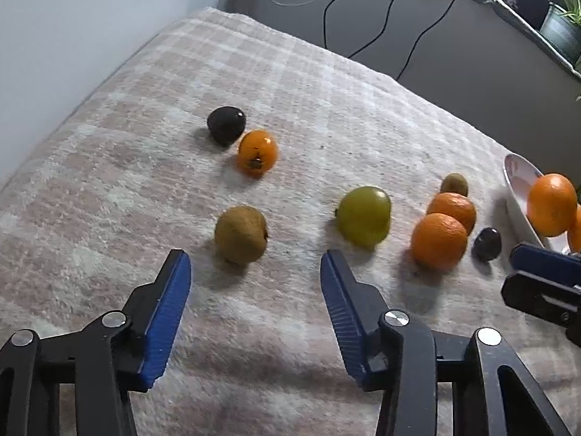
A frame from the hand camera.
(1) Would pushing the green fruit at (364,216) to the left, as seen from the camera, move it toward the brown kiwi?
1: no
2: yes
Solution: 2
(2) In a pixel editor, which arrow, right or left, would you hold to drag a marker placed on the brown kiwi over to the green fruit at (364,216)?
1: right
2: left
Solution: 1
